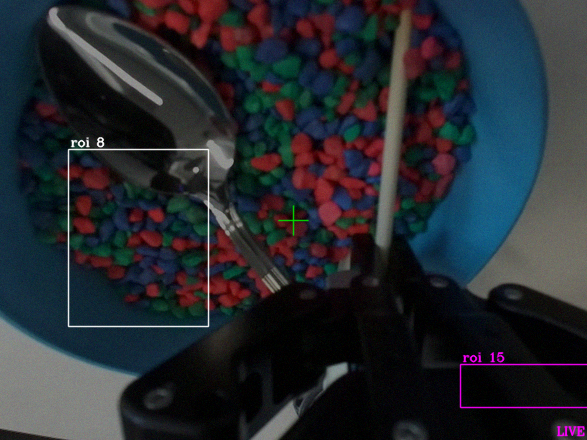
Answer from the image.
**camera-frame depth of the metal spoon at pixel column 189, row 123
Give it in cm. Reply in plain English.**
Depth: 12.9 cm.

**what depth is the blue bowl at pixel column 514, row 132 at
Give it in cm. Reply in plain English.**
13.3 cm.

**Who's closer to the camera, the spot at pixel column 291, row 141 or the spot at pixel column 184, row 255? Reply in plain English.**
I'd say the spot at pixel column 291, row 141.

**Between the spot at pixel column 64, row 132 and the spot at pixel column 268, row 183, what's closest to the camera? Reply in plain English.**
The spot at pixel column 64, row 132 is closer.

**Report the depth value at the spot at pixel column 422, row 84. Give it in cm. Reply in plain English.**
13.8 cm from the camera.

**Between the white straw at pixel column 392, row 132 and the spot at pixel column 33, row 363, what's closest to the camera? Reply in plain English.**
Should be the white straw at pixel column 392, row 132.

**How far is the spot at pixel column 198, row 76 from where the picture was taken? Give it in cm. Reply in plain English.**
About 12.6 cm from the camera.

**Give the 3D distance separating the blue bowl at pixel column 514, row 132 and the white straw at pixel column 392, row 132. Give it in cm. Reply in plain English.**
Looks like 3.6 cm.

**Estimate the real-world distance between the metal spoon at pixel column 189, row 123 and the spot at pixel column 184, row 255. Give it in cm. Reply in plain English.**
Best guess: 6.0 cm.

